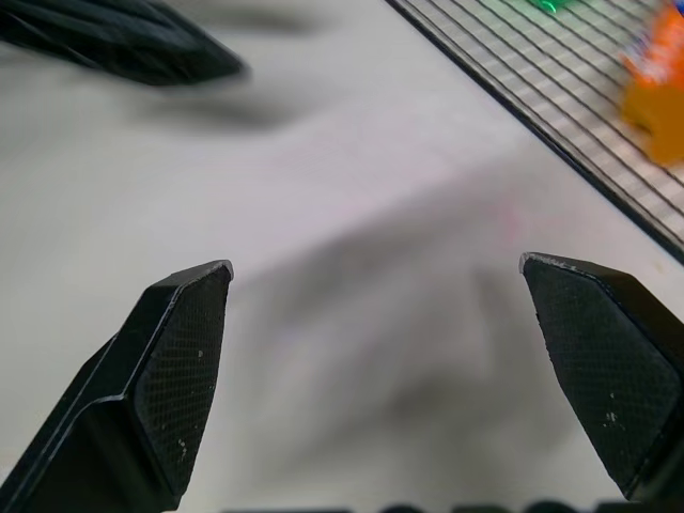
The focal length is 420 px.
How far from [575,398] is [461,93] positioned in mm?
168

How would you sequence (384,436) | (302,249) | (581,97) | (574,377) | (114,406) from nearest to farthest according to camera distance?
(114,406) → (574,377) → (384,436) → (302,249) → (581,97)

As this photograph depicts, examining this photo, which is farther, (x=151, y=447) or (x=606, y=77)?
(x=606, y=77)

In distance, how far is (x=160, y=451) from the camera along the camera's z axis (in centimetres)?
6.4

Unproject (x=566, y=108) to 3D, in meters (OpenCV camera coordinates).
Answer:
(0.112, -0.071, 0.203)

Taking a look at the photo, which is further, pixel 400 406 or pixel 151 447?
pixel 400 406

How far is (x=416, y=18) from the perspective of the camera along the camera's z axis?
0.800 feet

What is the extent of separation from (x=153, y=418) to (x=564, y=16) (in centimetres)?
28.6

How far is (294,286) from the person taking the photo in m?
0.15

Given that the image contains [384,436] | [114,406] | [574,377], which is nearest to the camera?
[114,406]

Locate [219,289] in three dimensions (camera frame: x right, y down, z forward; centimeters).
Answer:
(-2.6, 0.8, 9.5)

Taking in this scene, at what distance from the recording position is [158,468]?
6.4 cm

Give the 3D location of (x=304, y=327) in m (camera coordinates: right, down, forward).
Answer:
(-0.011, 0.024, 0.142)

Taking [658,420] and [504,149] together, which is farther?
[504,149]

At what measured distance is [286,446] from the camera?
0.12 m

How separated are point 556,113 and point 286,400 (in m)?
0.18

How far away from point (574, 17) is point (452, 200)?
0.16 metres

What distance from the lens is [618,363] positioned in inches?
2.69

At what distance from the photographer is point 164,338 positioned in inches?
2.58

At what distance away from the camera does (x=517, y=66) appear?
221 mm

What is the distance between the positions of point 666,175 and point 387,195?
0.398 ft

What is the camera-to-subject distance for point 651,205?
17.1 centimetres
